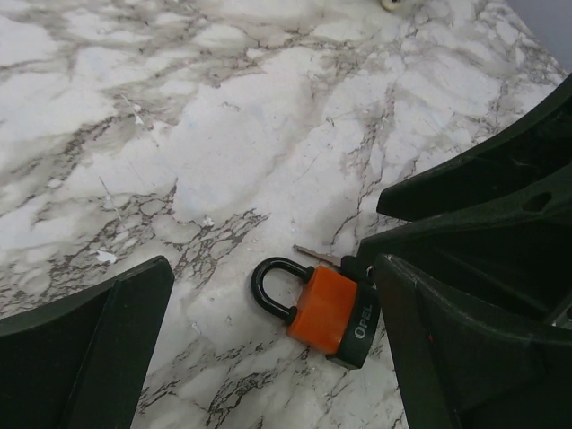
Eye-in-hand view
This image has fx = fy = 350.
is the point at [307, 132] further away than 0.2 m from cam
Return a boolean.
true

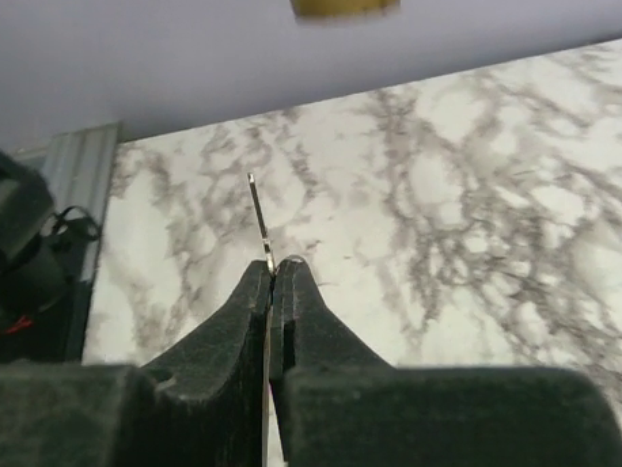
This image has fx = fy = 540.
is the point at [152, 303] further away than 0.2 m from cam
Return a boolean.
true

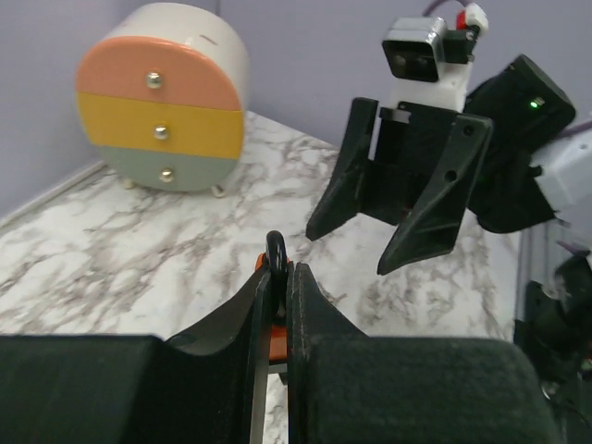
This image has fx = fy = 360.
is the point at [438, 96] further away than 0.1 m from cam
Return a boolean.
true

